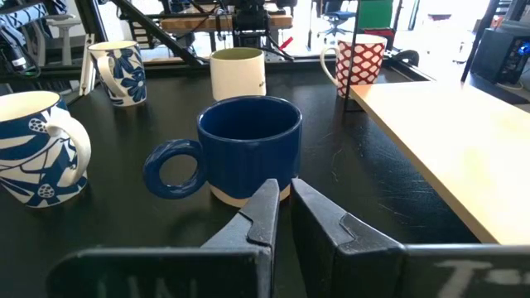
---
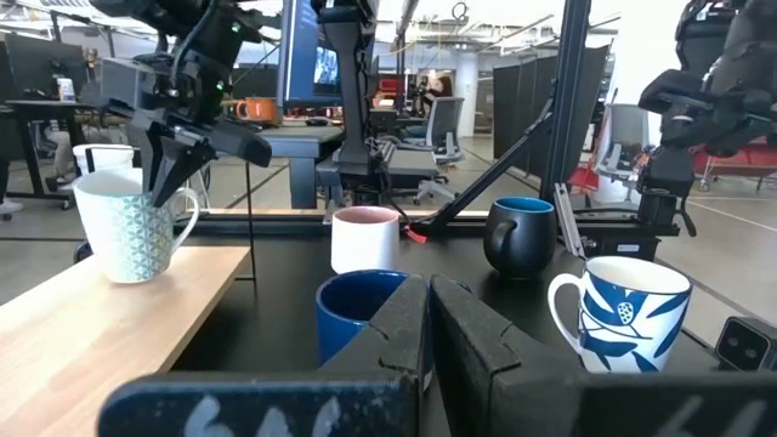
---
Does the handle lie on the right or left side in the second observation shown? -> right
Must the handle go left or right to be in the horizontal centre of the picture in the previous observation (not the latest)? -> right
